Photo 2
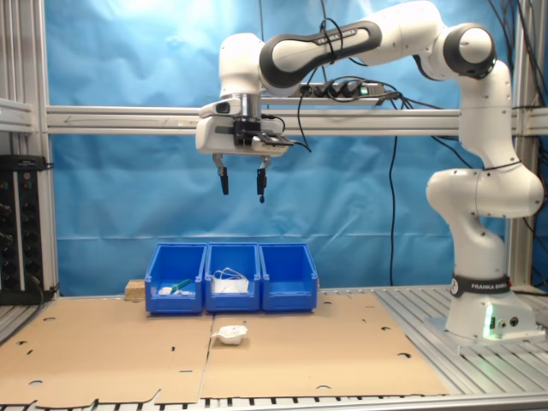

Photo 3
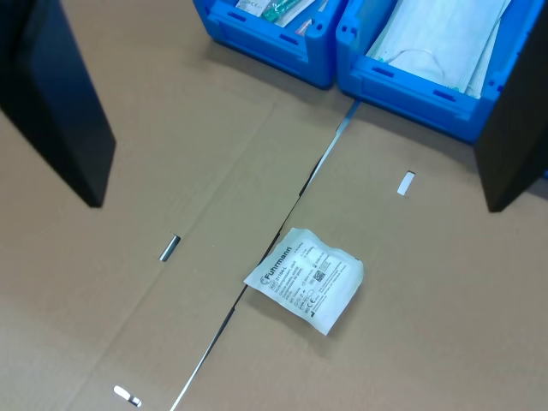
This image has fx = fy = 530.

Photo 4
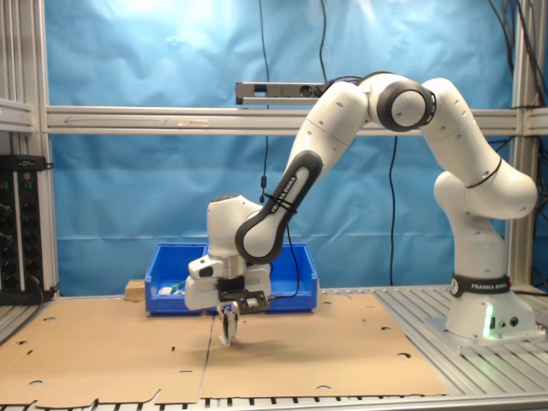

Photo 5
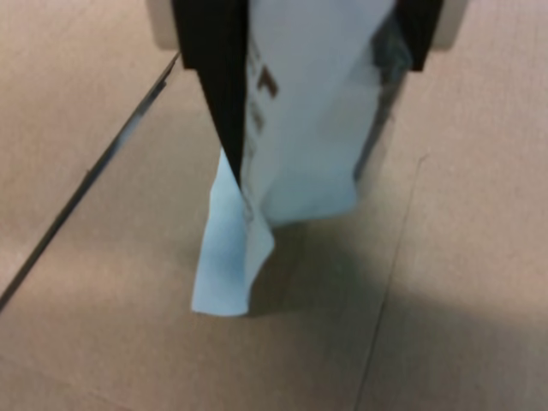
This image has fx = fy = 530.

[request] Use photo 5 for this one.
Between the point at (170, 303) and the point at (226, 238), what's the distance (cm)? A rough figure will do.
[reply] Looks like 2 cm.
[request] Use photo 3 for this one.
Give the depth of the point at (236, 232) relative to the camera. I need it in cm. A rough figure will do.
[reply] Around 50 cm.
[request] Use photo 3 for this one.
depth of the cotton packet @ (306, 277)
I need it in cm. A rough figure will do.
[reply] Its depth is about 44 cm.
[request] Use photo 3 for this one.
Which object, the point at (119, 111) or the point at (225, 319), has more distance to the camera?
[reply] The farther one is the point at (119, 111).
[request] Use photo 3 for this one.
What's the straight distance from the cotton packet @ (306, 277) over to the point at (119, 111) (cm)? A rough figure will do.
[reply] It comes to 28 cm.
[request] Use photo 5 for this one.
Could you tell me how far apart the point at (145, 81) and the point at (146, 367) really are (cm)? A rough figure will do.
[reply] About 8 cm.
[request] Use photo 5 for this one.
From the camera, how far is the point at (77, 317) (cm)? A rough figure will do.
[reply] Roughly 11 cm.
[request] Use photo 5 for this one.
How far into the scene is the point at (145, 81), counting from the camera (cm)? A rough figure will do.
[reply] Roughly 15 cm from the viewpoint.
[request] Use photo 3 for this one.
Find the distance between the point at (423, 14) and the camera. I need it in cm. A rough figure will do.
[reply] 55 cm, roughly.
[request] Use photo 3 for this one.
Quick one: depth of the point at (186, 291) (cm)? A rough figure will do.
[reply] About 48 cm from the camera.
